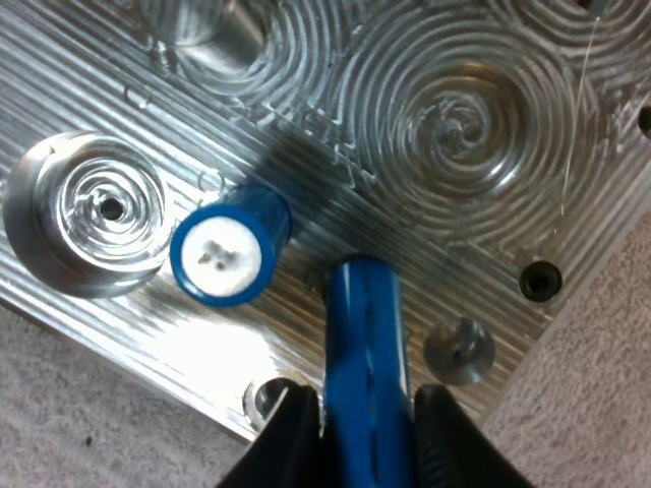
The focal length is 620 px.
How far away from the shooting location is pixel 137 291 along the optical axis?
0.520ft

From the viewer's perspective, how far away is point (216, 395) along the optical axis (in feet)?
0.532

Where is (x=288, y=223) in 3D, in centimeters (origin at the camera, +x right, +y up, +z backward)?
(-1.1, 0.7, -14.8)

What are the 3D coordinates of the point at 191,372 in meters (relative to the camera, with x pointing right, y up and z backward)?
(-0.037, -0.031, -0.161)

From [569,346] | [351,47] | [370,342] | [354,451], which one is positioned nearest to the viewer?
[354,451]

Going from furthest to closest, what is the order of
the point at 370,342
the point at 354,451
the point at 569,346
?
1. the point at 569,346
2. the point at 370,342
3. the point at 354,451

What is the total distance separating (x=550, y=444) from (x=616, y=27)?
0.148 metres

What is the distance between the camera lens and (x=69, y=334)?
0.159 metres

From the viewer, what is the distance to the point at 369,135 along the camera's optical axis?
5.91 inches

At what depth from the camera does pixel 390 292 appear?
13.5 centimetres

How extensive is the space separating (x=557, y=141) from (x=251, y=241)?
0.084 metres

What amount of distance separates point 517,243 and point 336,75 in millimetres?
61

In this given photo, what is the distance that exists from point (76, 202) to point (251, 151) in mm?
46

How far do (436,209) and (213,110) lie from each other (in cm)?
5.9

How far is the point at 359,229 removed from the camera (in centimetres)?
15.4

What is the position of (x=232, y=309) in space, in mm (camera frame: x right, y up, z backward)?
(-26, -14, -159)

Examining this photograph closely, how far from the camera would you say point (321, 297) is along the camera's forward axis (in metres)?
0.157

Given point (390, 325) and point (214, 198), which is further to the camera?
point (214, 198)

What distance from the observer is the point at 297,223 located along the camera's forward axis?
154 millimetres

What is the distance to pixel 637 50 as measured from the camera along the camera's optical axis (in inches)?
5.82

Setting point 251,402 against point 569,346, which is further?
point 569,346

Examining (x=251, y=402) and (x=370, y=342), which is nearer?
(x=370, y=342)
